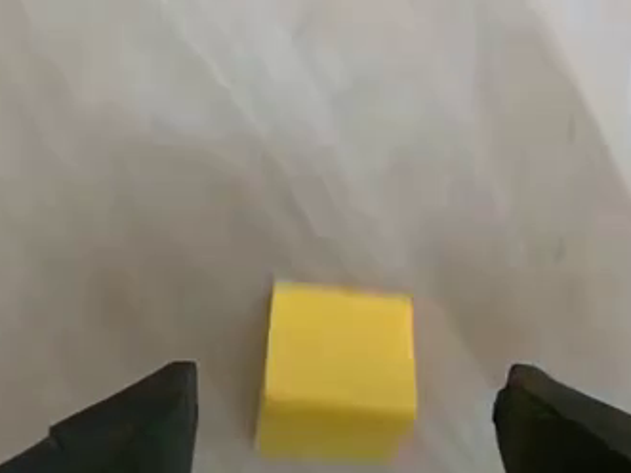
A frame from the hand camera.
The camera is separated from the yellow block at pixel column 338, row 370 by 12 centimetres.
